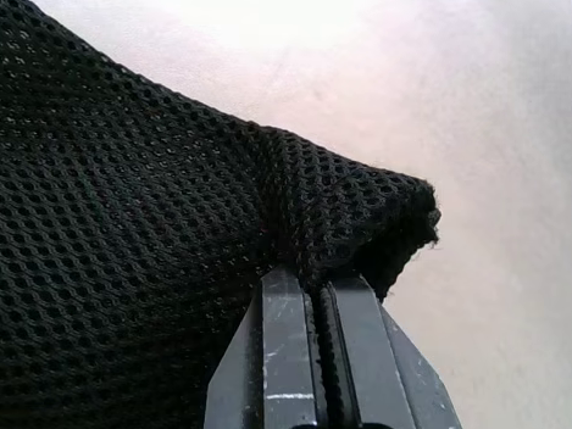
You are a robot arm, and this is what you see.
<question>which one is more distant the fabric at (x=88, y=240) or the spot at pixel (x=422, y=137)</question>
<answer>the spot at pixel (x=422, y=137)</answer>
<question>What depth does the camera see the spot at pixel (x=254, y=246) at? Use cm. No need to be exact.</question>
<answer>roughly 10 centimeters</answer>
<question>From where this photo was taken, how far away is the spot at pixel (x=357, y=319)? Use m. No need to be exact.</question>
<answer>roughly 0.07 meters</answer>
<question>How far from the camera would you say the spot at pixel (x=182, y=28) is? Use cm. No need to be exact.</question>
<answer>roughly 16 centimeters</answer>
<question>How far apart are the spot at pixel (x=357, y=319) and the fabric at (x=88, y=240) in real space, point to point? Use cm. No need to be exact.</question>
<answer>roughly 6 centimeters</answer>
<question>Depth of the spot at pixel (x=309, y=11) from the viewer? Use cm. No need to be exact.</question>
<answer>roughly 19 centimeters</answer>
